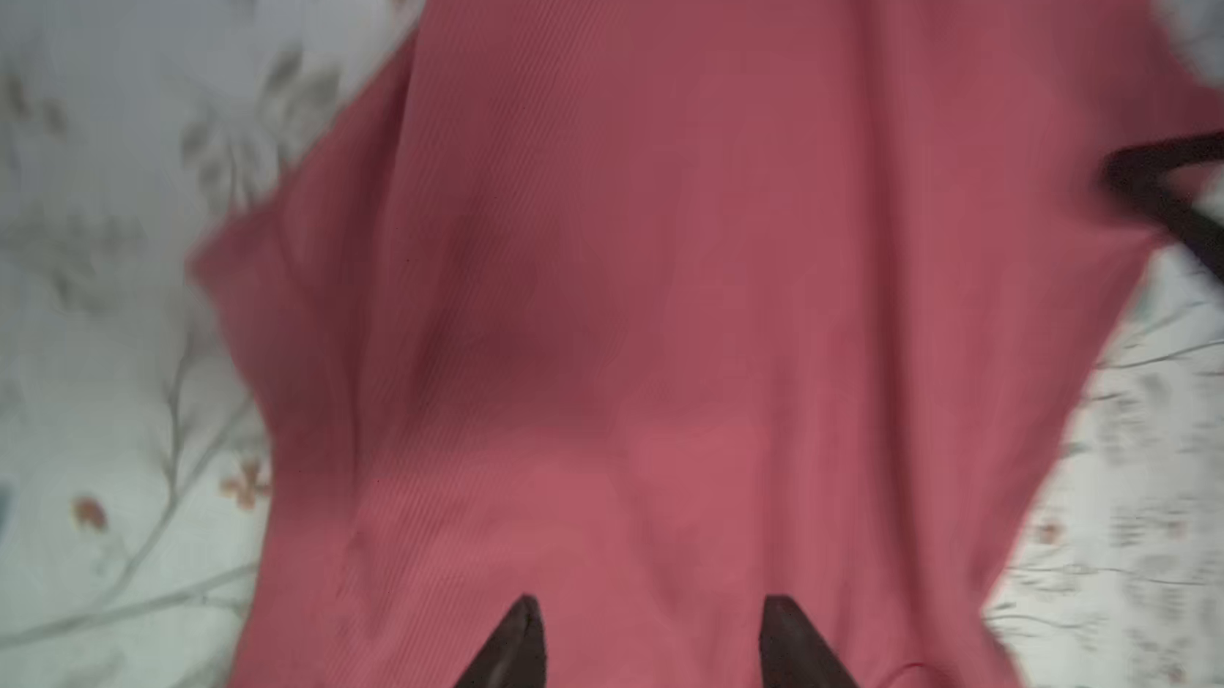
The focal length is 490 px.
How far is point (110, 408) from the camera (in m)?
0.121
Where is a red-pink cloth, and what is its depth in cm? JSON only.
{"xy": [672, 299], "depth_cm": 16.4}
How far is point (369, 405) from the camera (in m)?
0.139
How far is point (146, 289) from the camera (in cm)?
12.2
